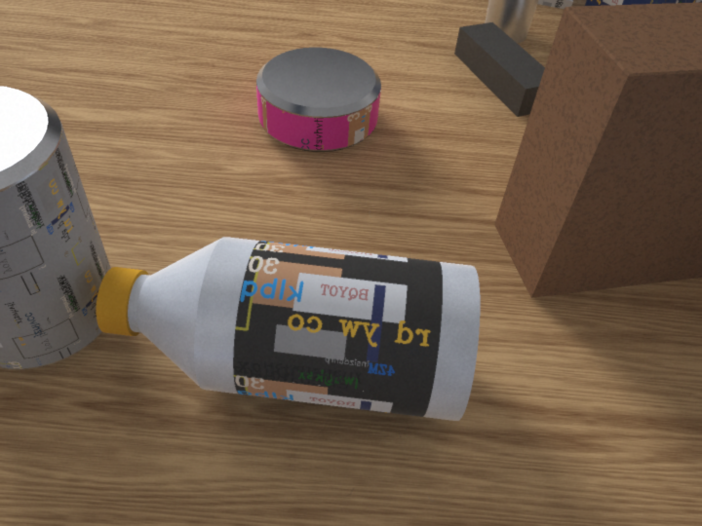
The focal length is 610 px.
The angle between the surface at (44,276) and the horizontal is 90°.
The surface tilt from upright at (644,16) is 90°.
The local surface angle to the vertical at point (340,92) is 90°.
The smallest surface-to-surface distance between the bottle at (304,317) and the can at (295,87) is 13.1 cm.
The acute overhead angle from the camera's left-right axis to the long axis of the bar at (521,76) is 67°.
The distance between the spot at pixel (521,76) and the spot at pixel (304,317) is 30.1 cm.
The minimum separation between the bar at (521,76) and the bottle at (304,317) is 21.1 cm.
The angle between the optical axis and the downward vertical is 43°.
